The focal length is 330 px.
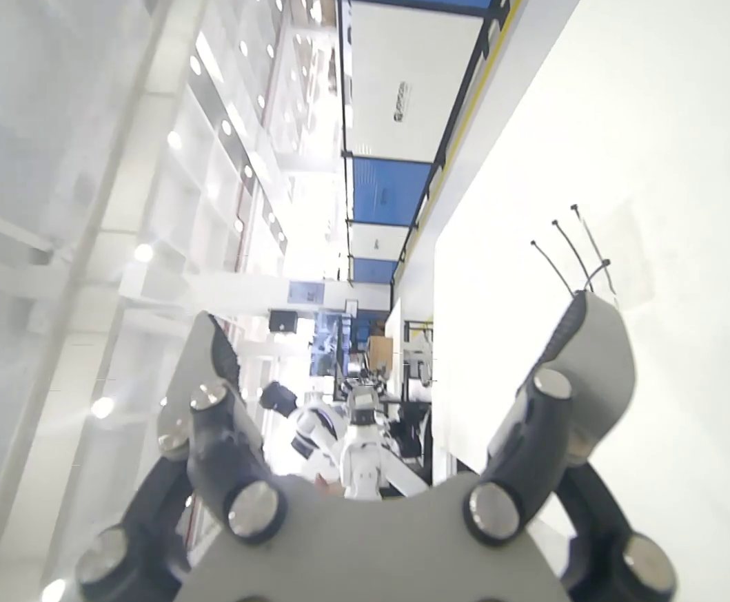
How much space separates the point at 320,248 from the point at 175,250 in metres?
2.577

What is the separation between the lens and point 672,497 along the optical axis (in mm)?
204

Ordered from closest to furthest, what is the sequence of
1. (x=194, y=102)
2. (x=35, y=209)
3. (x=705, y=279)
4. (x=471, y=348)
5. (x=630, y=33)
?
1. (x=705, y=279)
2. (x=630, y=33)
3. (x=471, y=348)
4. (x=35, y=209)
5. (x=194, y=102)

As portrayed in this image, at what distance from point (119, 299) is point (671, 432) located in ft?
20.035

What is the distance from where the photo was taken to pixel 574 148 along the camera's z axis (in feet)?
1.103

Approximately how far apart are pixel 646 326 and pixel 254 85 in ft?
26.731

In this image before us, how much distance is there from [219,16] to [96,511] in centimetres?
828.6

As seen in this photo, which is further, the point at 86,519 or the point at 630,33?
the point at 86,519

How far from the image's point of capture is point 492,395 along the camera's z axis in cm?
50.1

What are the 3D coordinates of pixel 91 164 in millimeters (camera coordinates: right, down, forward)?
(-3966, -1997, 4768)

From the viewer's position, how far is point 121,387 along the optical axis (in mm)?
5105

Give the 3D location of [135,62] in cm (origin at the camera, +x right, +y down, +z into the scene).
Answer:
(-357.1, -376.4, 506.7)

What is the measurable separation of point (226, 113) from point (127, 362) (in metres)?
4.908

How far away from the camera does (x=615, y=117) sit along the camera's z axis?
0.914 feet

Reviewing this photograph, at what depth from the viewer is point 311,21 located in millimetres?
6326

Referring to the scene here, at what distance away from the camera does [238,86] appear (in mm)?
6120

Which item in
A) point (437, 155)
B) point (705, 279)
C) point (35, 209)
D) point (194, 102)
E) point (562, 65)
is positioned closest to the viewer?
point (705, 279)

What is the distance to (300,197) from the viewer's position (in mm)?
6518

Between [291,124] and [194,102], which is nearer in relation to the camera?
[194,102]

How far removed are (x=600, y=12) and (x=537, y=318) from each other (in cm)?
33.5

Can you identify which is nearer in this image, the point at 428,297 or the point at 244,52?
the point at 428,297

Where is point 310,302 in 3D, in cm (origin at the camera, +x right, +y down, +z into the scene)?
(-86.1, 2.8, 545.0)

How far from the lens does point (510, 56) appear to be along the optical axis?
179.0 cm
